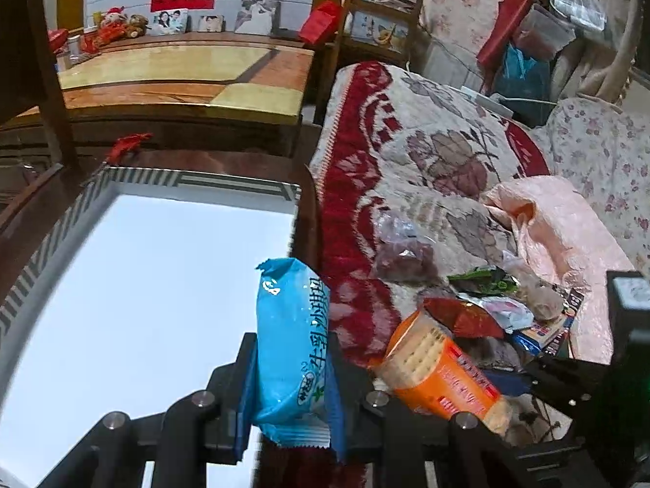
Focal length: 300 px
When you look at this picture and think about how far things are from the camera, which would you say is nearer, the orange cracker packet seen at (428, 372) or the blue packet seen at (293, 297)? The blue packet is closest.
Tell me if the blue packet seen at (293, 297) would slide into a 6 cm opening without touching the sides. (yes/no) yes
